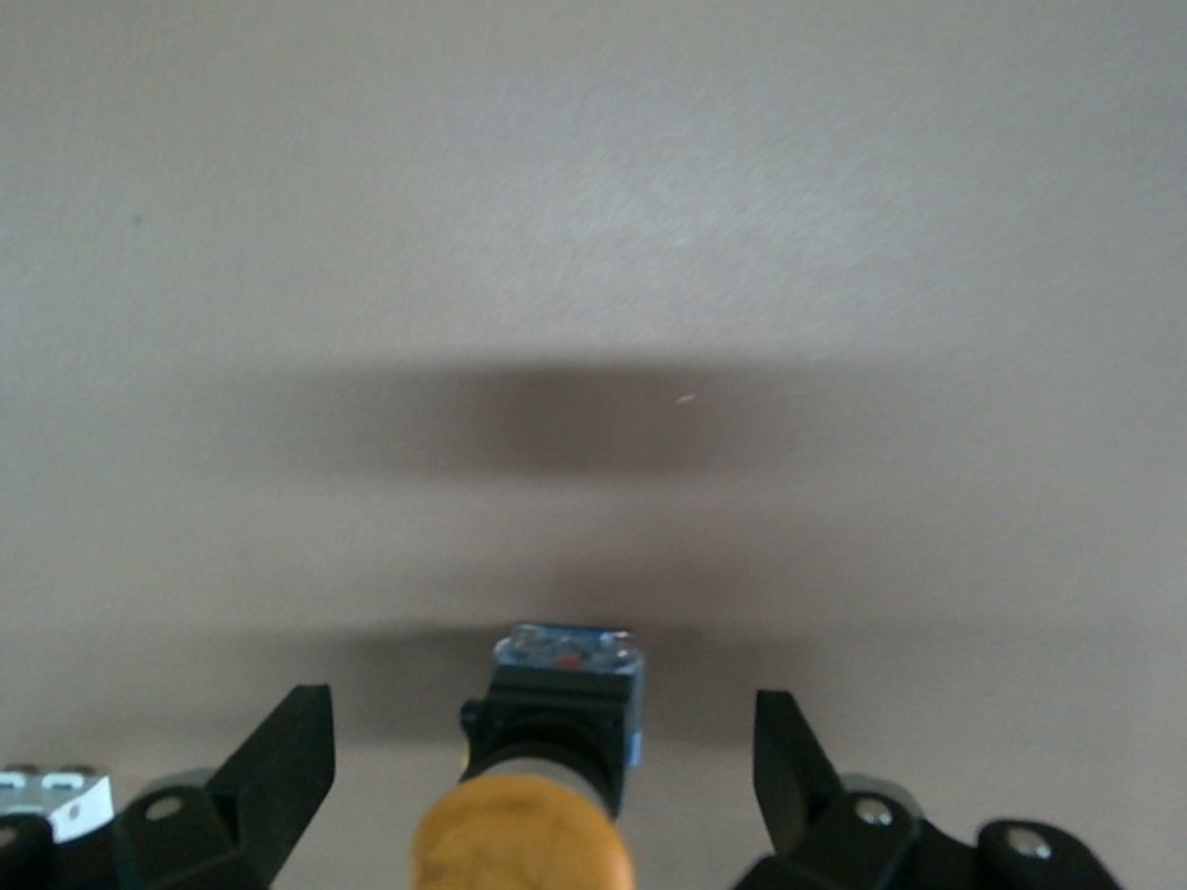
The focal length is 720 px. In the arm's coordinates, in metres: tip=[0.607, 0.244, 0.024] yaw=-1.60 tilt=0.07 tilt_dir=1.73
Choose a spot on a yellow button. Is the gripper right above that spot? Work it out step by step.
Yellow button: at (505, 833)
Where the gripper would land: (550, 709)
Offset right in the picture ≈ -0.002 m
Offset up in the picture ≈ 0.003 m
Picture right, in the arm's axes = (cos(yaw), sin(yaw)) = (cos(-1.60), sin(-1.60)) = (-0.029, -1.000)
Picture up, in the arm's axes = (-sin(yaw), cos(yaw)) = (1.000, -0.029)
Move = offset right × picture right + offset up × picture up = -0.002 × (-0.029, -1.000) + 0.003 × (1.000, -0.029) = (0.003, 0.002) m
New position = tip + move = (0.607, 0.244) + (0.003, 0.002) = (0.610, 0.246) m
Distance to move = √(0.003² + 0.002²) = 0.004 m
Lined up (within 0.02 m)? 0.004 < 0.02, so yes
